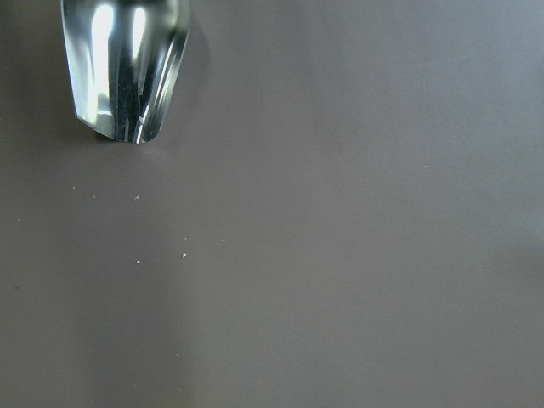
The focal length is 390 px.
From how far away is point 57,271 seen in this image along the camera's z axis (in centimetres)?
33.5

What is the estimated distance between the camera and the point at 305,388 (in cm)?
34.4

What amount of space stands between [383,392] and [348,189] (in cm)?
18.1

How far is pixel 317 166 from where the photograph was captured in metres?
0.335

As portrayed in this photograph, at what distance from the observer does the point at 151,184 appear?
333mm

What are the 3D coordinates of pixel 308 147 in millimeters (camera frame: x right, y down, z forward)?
(30, -47, 334)

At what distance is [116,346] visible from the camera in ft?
1.112

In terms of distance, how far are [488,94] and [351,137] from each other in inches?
4.82

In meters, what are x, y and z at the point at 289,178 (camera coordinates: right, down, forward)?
(0.014, -0.021, 0.335)

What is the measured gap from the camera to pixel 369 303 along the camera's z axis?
0.342m

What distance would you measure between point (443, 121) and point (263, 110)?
0.506 ft

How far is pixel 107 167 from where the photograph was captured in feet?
1.089

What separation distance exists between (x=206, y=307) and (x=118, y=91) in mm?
191

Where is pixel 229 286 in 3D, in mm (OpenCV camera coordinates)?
(-38, 72, 338)

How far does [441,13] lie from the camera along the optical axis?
1.085 ft

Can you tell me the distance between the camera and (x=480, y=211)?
340mm

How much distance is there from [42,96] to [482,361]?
1.454 feet

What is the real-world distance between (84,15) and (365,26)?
0.222 m
